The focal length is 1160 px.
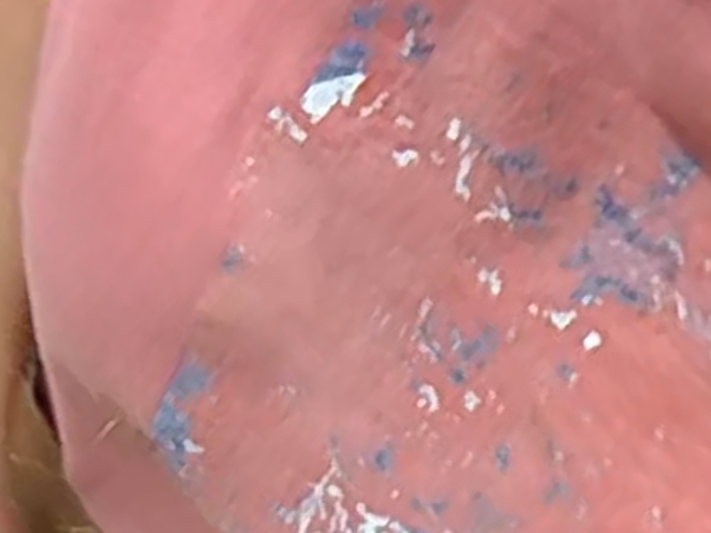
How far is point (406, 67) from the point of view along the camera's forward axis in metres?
0.202

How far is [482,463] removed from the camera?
0.701 ft

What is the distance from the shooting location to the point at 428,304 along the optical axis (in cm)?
21.6

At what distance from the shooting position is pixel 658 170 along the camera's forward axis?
188 mm

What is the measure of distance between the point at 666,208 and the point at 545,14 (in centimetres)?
3.4

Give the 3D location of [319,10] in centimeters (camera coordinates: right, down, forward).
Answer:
(-0.7, -4.3, 20.4)

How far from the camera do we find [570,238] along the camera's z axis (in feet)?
0.651

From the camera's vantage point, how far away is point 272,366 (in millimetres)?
234

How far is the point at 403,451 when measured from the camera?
0.224m

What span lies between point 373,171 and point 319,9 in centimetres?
2.9

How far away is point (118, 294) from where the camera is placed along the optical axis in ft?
0.791

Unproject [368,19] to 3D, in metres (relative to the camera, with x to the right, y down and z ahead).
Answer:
(0.001, -0.041, 0.201)

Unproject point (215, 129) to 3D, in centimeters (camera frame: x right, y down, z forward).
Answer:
(-2.7, -2.6, 22.0)

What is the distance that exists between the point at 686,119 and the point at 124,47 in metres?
0.103

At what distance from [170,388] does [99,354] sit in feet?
0.065

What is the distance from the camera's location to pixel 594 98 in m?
0.188
